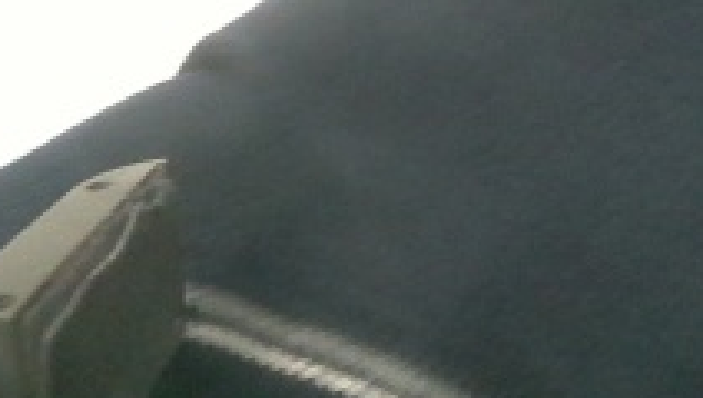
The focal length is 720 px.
1. Depth of the spot at [535, 316] minus depth of the spot at [137, 326]?
About 1.5 in.
2. Depth of the spot at [572, 296] minus depth of the spot at [94, 203]?
About 1.8 in.
3. Depth of the spot at [638, 343] minus depth of the spot at [114, 363]?
About 1.5 in.
4. Please estimate how far the spot at [137, 326] lies from the spot at [638, 343].
Straight line: 3.2 in.
5. Distance of the spot at [535, 316] relative to the spot at [94, 203]?
It comes to 3.0 in.
6. Between the spot at [114, 363] and the spot at [572, 296], what's the distance?
roughly 3.2 in
